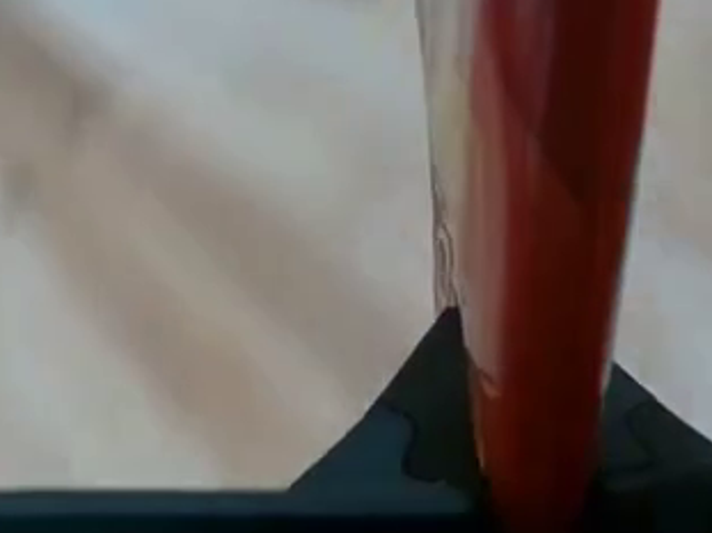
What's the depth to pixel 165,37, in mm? 344 millimeters.
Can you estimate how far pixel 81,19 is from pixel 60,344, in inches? 6.8 inches.
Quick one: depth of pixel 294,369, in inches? 10.0 inches.
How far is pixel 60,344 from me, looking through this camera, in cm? 29.4 centimeters.
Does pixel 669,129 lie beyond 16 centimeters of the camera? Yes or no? Yes.
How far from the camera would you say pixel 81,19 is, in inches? 14.6 inches.
